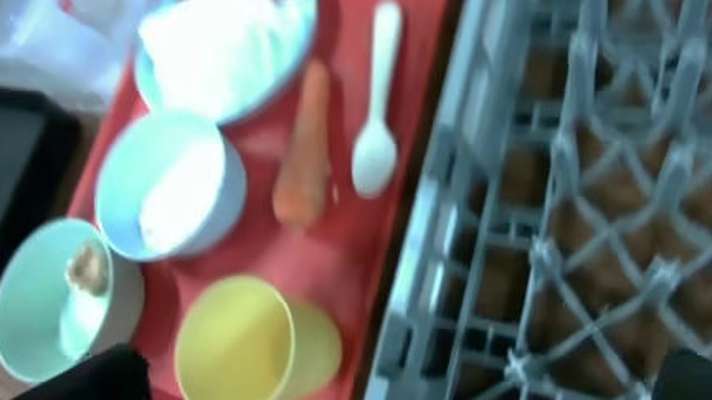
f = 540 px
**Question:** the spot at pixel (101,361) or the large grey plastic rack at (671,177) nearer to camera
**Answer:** the spot at pixel (101,361)

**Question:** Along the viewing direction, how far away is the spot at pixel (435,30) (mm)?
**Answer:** 389 millimetres

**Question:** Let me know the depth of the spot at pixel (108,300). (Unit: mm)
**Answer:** 400 millimetres

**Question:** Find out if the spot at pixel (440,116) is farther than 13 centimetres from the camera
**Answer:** yes

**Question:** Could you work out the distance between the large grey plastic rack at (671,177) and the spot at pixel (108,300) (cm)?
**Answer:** 37.0 centimetres

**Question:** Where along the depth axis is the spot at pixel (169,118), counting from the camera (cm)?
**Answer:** 42.7 centimetres

